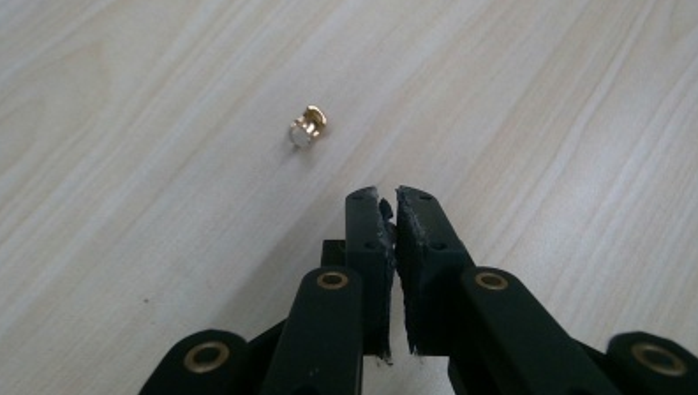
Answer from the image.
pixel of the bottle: can't see any bottle
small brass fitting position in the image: column 307, row 124
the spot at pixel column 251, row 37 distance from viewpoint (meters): 0.153
